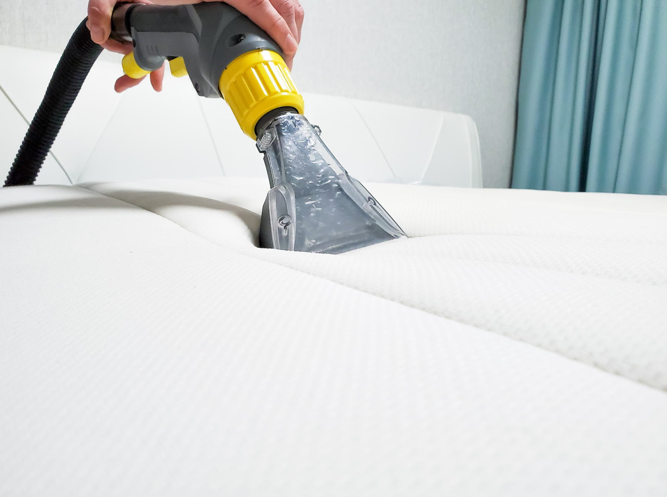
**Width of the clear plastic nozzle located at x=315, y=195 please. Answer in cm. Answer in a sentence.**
Measured across, the clear plastic nozzle located at x=315, y=195 comes to 11.2 cm.

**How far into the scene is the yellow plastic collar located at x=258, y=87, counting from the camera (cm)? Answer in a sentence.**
The distance between the lens and the yellow plastic collar located at x=258, y=87 is 46.9 cm.

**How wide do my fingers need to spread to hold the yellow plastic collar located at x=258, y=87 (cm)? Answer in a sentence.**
The real-world width of the yellow plastic collar located at x=258, y=87 is close to 5.8 cm.

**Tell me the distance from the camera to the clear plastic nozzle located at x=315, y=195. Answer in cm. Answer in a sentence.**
The clear plastic nozzle located at x=315, y=195 lies at roughly 42.7 cm from the camera.

